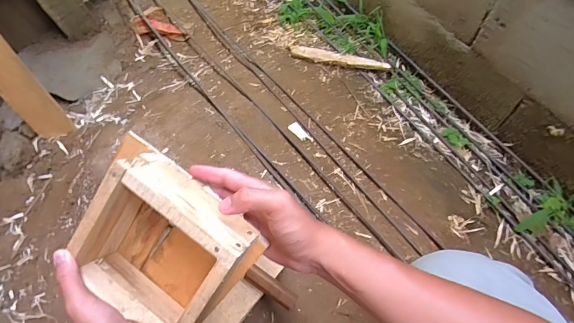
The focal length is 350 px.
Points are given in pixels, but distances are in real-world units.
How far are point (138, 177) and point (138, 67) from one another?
0.804 metres

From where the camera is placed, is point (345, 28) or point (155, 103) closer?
point (155, 103)

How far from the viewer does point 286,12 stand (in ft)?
3.734

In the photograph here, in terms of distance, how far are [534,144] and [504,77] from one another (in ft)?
0.507

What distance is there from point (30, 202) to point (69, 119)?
220 millimetres

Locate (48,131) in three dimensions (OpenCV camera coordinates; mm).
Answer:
(-608, -75, 890)

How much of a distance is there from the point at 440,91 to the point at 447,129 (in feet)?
0.335

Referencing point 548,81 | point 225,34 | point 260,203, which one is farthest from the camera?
point 225,34

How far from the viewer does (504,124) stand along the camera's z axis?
0.767m

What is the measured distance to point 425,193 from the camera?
77.7cm

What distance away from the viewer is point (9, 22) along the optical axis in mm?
941

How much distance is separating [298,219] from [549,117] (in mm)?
618

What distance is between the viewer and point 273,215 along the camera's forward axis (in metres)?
0.322

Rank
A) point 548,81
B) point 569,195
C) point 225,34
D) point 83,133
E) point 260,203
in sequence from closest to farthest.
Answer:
1. point 260,203
2. point 548,81
3. point 569,195
4. point 83,133
5. point 225,34

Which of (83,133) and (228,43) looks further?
(228,43)

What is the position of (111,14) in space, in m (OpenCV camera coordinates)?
(-0.537, -0.449, 1.069)

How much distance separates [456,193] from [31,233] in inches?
38.42

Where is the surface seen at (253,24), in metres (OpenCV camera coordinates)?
(-0.109, -0.445, 1.130)

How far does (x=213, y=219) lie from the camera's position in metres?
0.341

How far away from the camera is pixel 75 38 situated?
1.007 m

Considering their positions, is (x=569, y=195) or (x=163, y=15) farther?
(x=163, y=15)

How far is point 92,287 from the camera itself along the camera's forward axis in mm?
361

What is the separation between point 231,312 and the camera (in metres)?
0.558
